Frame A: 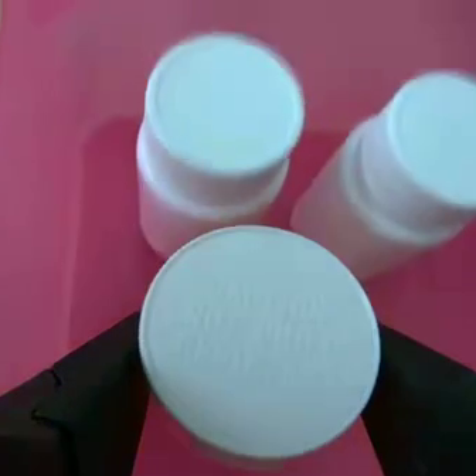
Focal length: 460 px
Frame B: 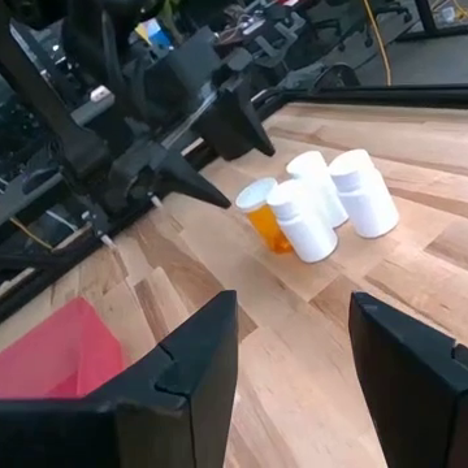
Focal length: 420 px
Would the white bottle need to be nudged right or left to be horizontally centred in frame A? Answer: Left
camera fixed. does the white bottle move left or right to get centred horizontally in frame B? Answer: Left
